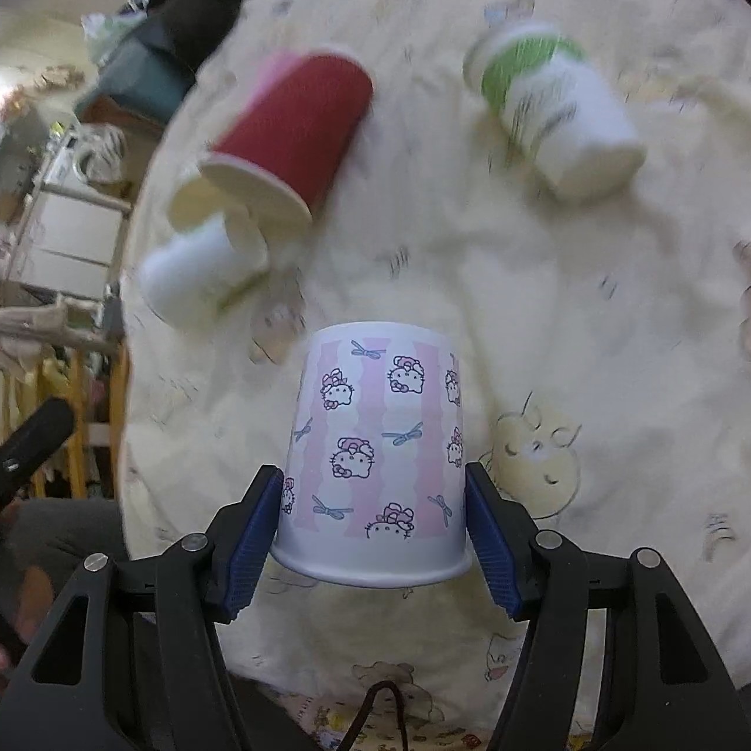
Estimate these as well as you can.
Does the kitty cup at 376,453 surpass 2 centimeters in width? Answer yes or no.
yes
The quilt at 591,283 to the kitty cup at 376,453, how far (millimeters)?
122 millimeters
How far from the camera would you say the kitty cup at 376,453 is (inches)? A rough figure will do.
4 inches
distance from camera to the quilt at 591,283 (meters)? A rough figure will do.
0.13 meters
